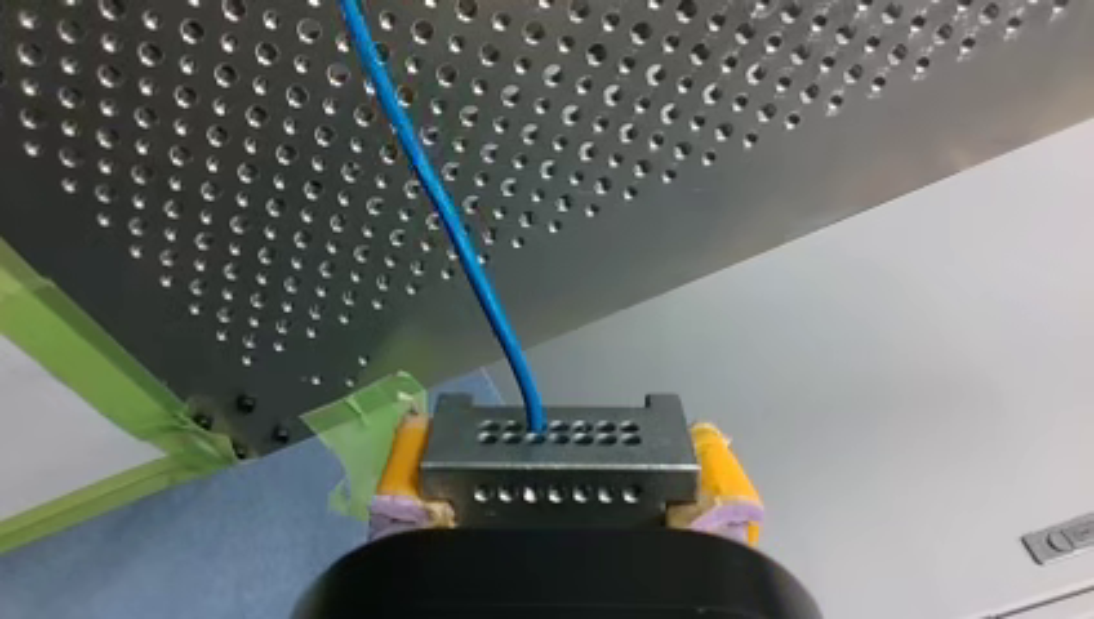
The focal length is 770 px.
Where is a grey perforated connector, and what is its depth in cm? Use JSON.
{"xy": [556, 455], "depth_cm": 11.3}
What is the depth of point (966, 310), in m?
0.79
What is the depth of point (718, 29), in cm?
32.8
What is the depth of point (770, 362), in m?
0.82
